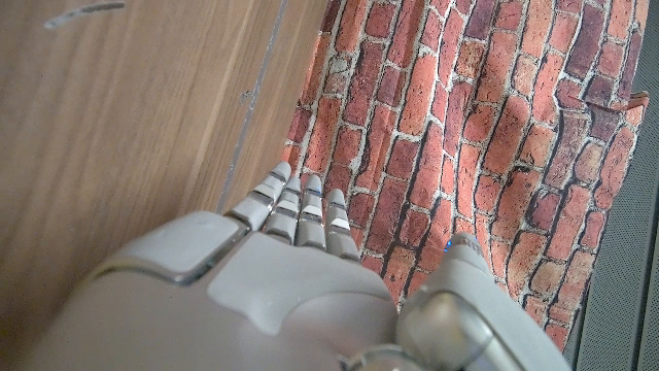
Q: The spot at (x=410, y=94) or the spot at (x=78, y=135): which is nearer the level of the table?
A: spot at (x=78, y=135)
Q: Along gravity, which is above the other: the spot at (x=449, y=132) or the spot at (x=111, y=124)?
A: spot at (x=449, y=132)
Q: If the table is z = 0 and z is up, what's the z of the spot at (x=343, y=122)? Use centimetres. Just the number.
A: 12.2
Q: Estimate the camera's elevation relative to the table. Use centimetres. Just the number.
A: 11.8
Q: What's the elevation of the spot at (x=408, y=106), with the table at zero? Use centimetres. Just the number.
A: 25.8
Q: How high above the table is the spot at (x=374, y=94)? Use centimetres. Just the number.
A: 17.5
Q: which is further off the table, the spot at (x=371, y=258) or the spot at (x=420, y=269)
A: spot at (x=420, y=269)
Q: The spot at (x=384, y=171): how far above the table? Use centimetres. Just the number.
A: 25.0
